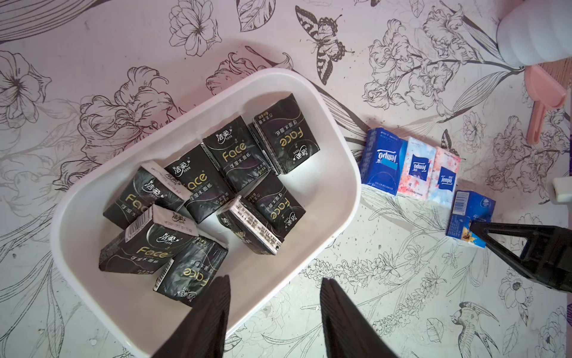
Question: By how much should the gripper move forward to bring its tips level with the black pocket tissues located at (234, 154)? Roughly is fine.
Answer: 13 cm ahead.

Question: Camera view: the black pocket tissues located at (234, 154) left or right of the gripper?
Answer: For the black pocket tissues located at (234, 154), it's left.

